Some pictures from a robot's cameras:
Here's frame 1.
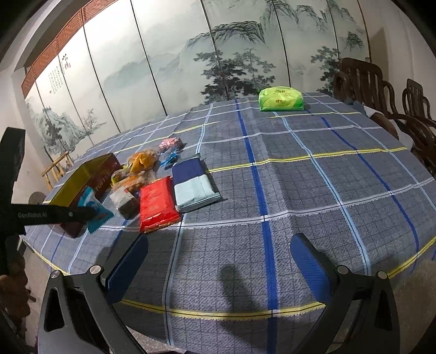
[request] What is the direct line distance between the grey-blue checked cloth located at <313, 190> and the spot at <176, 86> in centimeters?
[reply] 119.7
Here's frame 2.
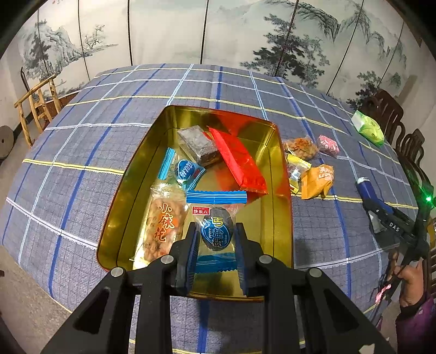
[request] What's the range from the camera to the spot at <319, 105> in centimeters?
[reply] 44.0
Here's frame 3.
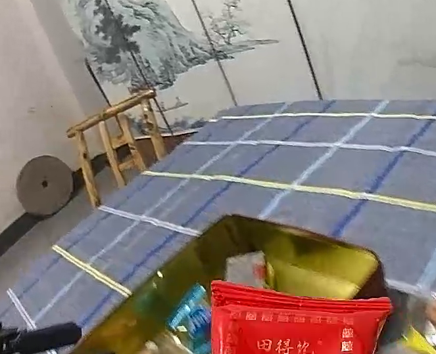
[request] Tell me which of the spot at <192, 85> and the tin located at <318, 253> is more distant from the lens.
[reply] spot at <192, 85>
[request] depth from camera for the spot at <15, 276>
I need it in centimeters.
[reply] 242.2
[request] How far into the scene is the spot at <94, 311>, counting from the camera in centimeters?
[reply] 42.9
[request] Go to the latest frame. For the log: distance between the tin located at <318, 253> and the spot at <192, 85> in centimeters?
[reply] 164.9
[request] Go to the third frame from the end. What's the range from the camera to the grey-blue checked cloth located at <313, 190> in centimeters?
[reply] 19.8
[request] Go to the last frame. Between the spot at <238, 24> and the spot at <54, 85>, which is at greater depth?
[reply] spot at <54, 85>
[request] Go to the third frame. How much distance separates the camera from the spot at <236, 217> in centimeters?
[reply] 37.5
